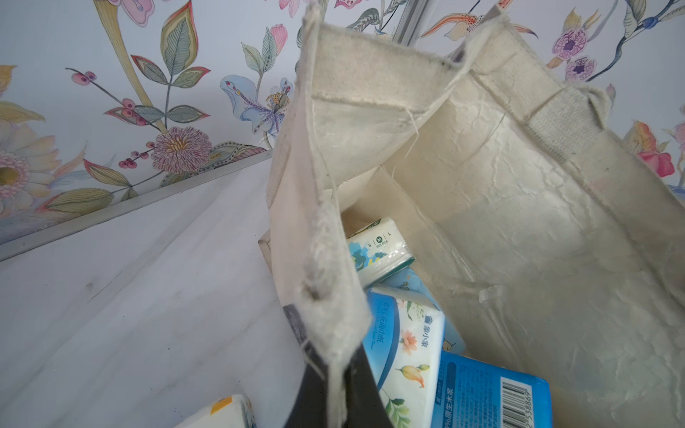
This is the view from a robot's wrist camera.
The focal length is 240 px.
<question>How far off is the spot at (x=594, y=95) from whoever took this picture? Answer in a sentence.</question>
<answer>The distance from the camera to the spot at (x=594, y=95) is 0.145 m.</answer>
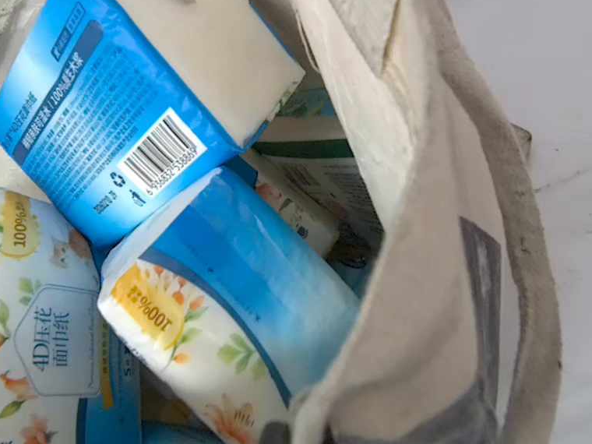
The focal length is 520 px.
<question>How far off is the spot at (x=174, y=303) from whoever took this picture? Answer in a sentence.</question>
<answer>The distance from the camera to the spot at (x=174, y=303) is 0.184 m.</answer>
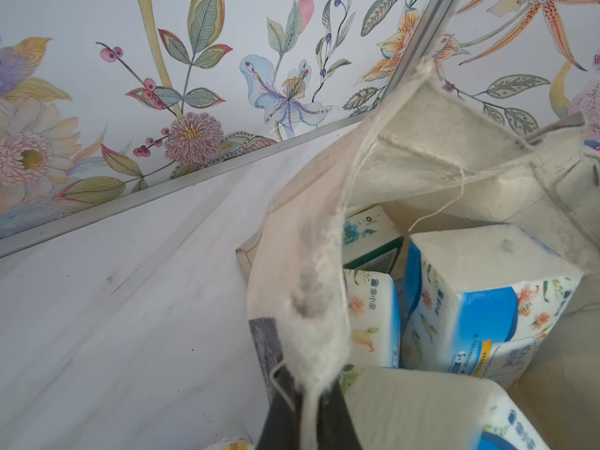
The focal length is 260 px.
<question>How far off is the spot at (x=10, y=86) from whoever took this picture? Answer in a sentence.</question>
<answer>The distance from the camera to the spot at (x=10, y=86) is 0.241 m.</answer>
